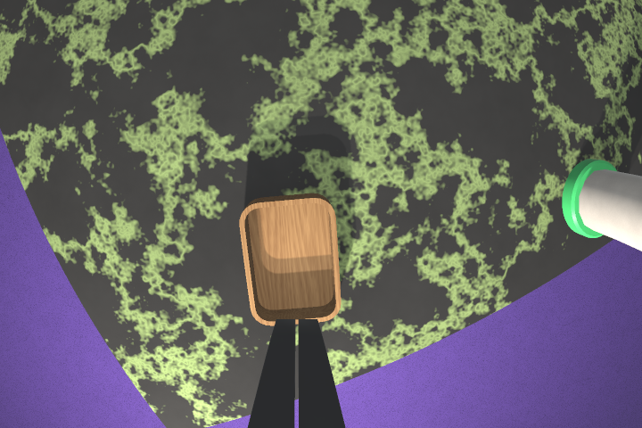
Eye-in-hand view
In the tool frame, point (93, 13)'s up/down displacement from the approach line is 20.0 centimeters up.
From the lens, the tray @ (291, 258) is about 37.5 centimeters away.
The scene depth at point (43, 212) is 36.9 centimeters.
